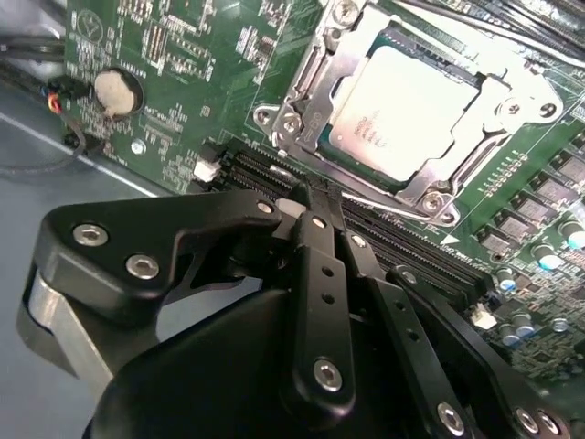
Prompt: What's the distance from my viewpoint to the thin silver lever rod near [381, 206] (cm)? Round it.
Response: 17 centimeters

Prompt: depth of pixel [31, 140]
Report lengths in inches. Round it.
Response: 7 inches

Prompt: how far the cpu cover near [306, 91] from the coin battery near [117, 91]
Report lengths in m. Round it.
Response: 0.09 meters

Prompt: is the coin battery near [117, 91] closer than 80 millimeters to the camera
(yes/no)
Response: No

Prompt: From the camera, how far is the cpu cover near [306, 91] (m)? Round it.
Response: 0.14 meters

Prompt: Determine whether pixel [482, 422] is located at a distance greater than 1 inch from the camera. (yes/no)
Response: Yes

